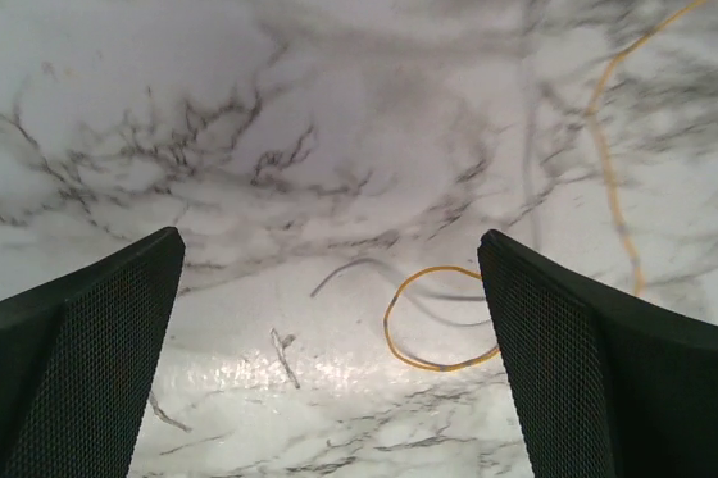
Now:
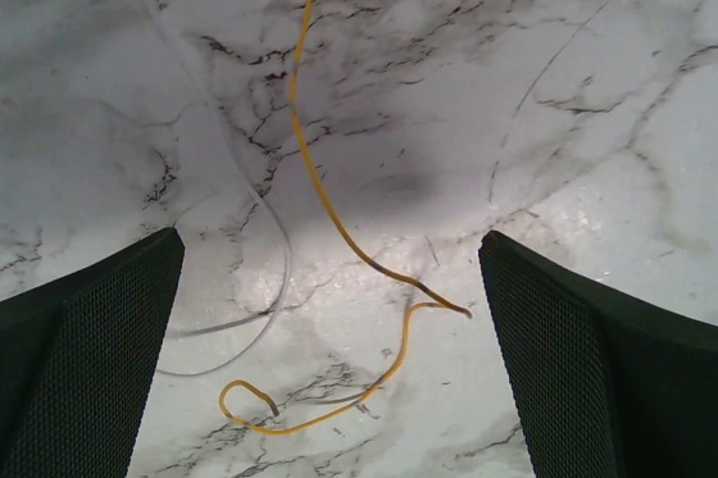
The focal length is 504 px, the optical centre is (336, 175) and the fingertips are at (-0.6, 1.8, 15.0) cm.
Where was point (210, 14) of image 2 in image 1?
[553, 72]
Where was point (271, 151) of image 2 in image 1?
[551, 176]
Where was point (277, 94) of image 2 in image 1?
[571, 139]
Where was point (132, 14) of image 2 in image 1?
[506, 51]
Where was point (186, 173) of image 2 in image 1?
[492, 169]
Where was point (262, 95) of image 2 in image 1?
[562, 136]
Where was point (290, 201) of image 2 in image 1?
[551, 216]
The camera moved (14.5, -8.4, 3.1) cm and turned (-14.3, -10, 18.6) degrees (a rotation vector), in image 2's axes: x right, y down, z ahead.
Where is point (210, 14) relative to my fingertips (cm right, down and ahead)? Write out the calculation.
In image 1: (553, 72)
Lens distortion: small
Without the rotation = (553, 72) rotated by (14.3, 10, -18.6) degrees = (620, -183)
Parallax in x = 620 - 210 = 410 px
Pixels from centre = 620 - 336 = 284 px
Depth = (focal length · move right - pixels from centre · move ahead) / parallax = (504 · 14.5 - 284 · 3.1) / 410 = (7308 - 880.4) / 410 = 6427.6 / 410 = 15.7 cm
Right of the camera = (x - centre x) · depth / focal length = (210 - 336) · 15.7 / 504 = -3.9 cm
Down from the camera = (y - centre y) · depth / focal length = (14 - 175) · 15.7 / 504 = -5.0 cm
Offset = (right, down, depth) - fingertips = (-3.9, -5.0, 15.7) - (-0.6, 1.8, 15.0) = (-3.3, -6.8, 0.7) cm
Between the fingers? no
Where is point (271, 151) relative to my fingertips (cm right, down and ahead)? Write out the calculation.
In image 1: (551, 176)
Lens distortion: small
Without the rotation = (551, 176) rotated by (14.3, 10, -18.6) degrees = (643, -53)
Parallax in x = 643 - 271 = 372 px
Pixels from centre = 643 - 336 = 307 px
Depth = (focal length · move right - pixels from centre · move ahead) / parallax = (504 · 14.5 - 307 · 3.1) / 372 = (7308 - 951.7) / 372 = 6356.3 / 372 = 17.1 cm
Right of the camera = (x - centre x) · depth / focal length = (271 - 336) · 17.1 / 504 = -2.2 cm
Down from the camera = (y - centre y) · depth / focal length = (151 - 175) · 17.1 / 504 = -0.8 cm
Offset = (right, down, depth) - fingertips = (-2.2, -0.8, 17.1) - (-0.6, 1.8, 15.0) = (-1.6, -2.6, 2.1) cm
Between the fingers? no
